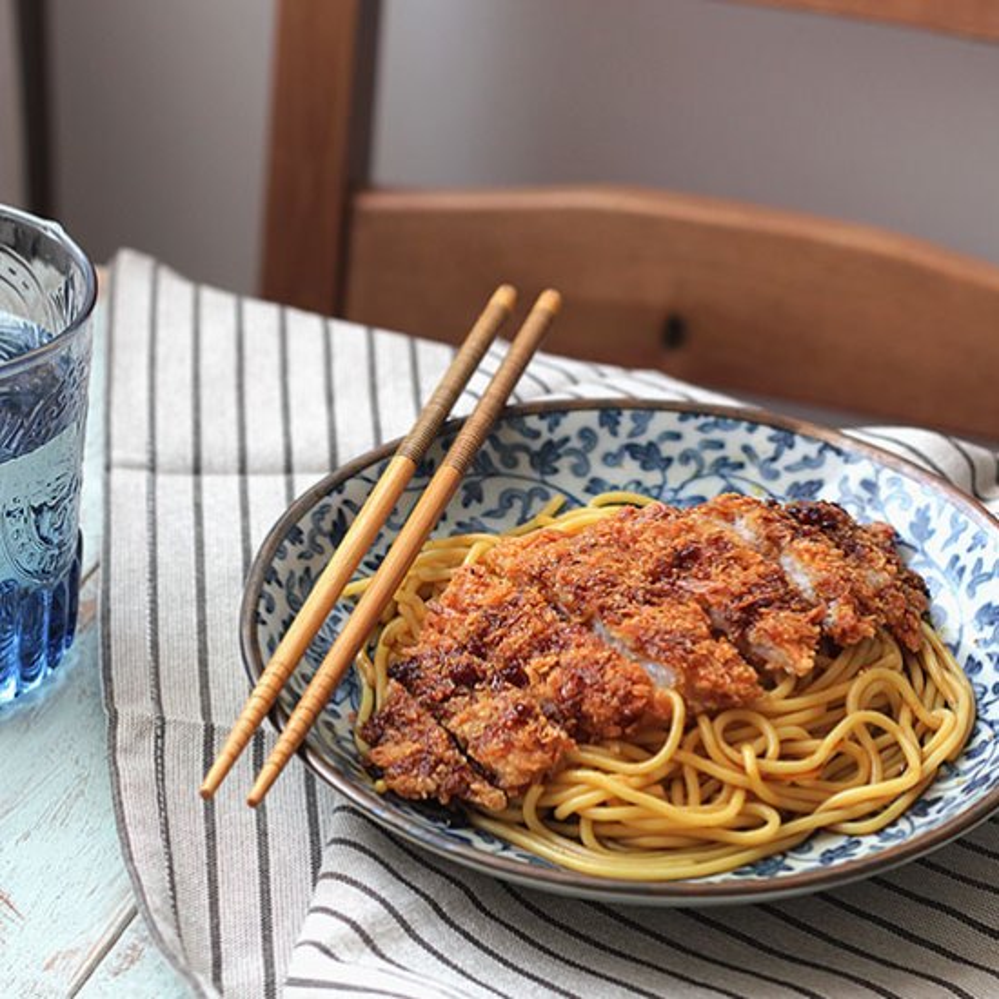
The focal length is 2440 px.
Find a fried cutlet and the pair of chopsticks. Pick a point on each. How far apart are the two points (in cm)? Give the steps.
Fried cutlet: pixel (623, 636), depth ≈ 68.0 cm
Pair of chopsticks: pixel (369, 533), depth ≈ 71.2 cm
Difference across the image ≈ 7.8 cm
Depth difference = 71.2 - 68.0 = 3.2 cm
Distance = sqrt(difference across the image^2 + depth difference^2) = sqrt(7.8^2 + 3.2^2) = 8.4 cm
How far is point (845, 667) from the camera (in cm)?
71.3
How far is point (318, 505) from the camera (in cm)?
74.9
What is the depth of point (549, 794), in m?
0.672
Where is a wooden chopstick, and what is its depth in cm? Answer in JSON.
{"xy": [407, 542], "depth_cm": 71.6}
